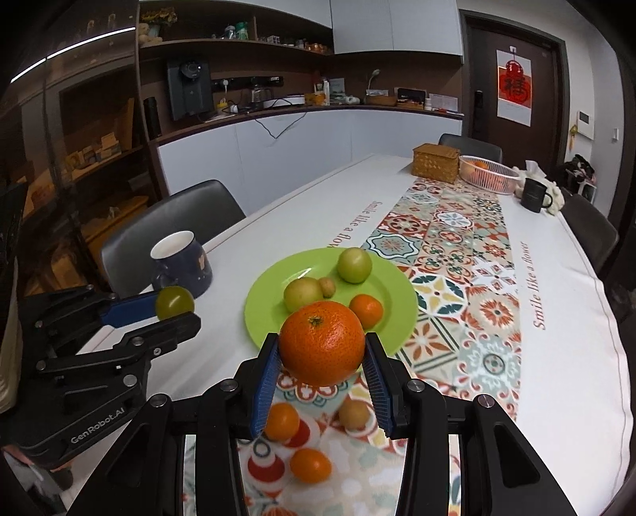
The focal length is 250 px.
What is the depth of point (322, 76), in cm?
178.7
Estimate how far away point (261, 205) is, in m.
1.25
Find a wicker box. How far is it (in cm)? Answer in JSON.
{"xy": [433, 162], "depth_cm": 70.9}
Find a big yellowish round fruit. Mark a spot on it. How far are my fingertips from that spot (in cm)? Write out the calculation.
Where the fingertips would meet: pixel (323, 340), depth ≈ 12.9 cm
Big yellowish round fruit: pixel (354, 267), depth ≈ 32.6 cm
Ahead = object depth - fingertip depth = 32.6 - 12.9 = 19.7 cm
Right of the fingertips ≈ 4.2 cm
Down from the fingertips ≈ -4.4 cm
Total distance = sqrt(ahead^2 + right^2 + down^2) = sqrt(19.7^2 + 4.2^2 + (-4.4)^2) = 20.6 cm
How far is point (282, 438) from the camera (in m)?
0.18
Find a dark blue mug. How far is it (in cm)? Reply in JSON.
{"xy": [179, 257], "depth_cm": 30.4}
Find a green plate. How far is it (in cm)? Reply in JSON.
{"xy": [387, 283], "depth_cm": 32.8}
